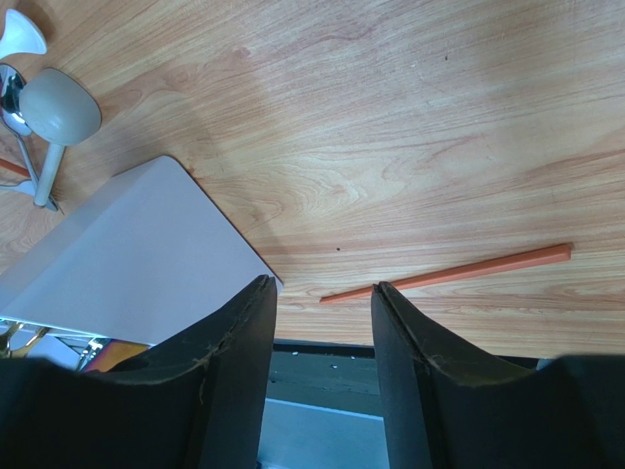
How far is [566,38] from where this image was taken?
0.486 ft

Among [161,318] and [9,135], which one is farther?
[9,135]

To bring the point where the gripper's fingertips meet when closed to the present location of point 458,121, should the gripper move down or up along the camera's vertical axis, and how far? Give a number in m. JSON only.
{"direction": "up", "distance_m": 0.068}

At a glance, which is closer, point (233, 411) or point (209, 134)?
point (233, 411)

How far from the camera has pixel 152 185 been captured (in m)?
0.270

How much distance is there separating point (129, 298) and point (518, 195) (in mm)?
219

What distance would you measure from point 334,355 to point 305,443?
1.144 feet

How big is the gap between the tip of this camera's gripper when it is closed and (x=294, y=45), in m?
0.112

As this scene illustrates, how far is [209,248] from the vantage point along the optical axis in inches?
11.66

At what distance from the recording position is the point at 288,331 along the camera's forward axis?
0.416 meters

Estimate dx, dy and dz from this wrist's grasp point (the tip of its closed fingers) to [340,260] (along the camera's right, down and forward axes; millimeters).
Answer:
(16, 1, 148)

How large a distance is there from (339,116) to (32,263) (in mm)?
196

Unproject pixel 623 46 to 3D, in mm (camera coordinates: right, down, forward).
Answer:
(110, -66, 143)

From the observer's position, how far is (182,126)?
260mm

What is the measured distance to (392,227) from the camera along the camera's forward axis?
0.254 meters

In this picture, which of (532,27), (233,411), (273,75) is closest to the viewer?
(233,411)

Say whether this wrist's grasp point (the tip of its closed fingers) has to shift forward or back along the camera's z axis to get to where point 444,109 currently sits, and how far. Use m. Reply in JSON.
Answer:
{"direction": "forward", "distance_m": 0.037}

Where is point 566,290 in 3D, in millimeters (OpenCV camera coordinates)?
(146, 32, 235)

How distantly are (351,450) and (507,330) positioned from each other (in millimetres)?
421

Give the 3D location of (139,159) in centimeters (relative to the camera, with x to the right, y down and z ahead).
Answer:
(-12.3, -5.4, 30.3)

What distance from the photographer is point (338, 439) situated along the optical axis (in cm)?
59.7

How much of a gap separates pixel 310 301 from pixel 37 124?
232 millimetres

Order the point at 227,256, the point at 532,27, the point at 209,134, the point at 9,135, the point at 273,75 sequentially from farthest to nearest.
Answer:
the point at 9,135, the point at 227,256, the point at 209,134, the point at 273,75, the point at 532,27

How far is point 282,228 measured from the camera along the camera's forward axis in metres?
0.296

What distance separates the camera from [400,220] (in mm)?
247
